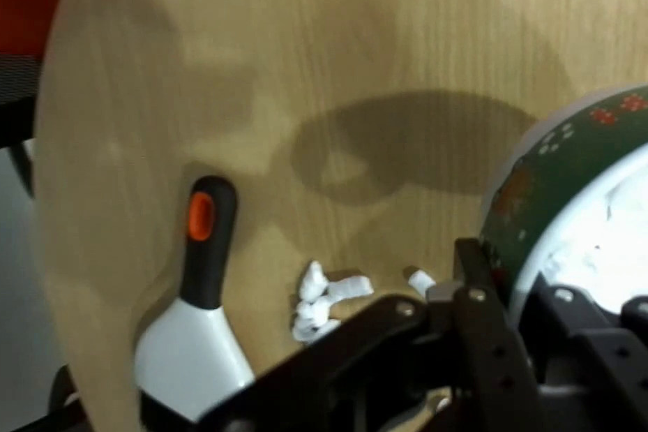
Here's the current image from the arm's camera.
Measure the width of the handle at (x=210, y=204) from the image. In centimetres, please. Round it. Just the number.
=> 3
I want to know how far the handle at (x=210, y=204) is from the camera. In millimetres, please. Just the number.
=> 369
